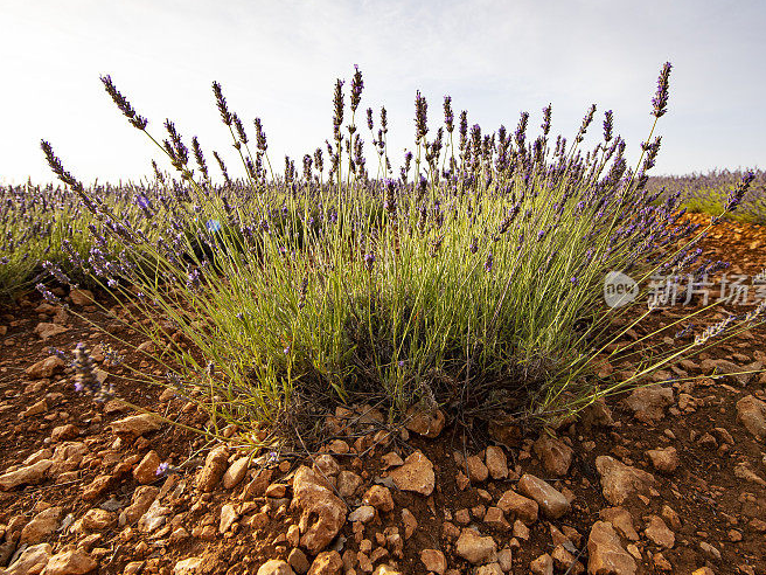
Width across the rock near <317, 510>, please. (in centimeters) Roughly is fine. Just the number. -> 5
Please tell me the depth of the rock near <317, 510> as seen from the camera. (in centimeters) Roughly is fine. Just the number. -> 46
